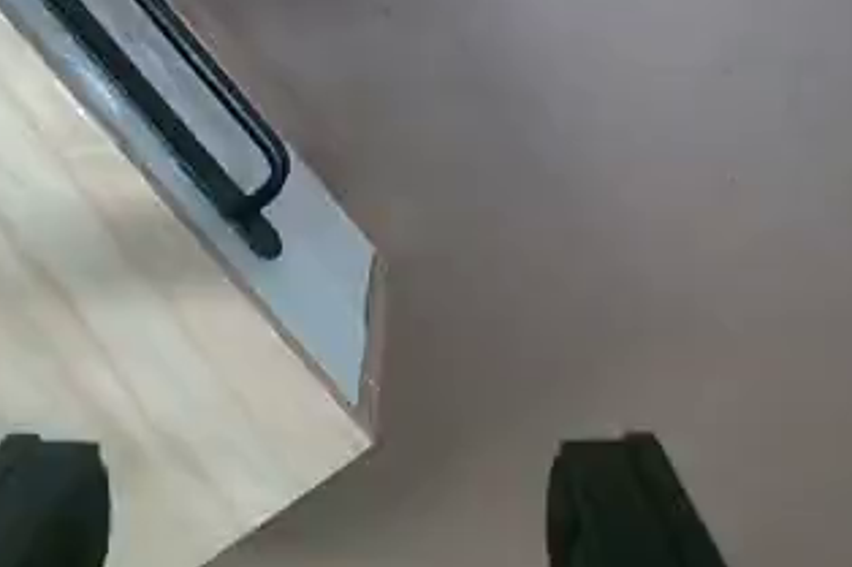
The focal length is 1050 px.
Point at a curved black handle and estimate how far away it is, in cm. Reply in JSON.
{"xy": [242, 207], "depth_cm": 43.4}
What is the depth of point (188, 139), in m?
0.432
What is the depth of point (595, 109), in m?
0.589
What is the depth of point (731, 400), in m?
0.629
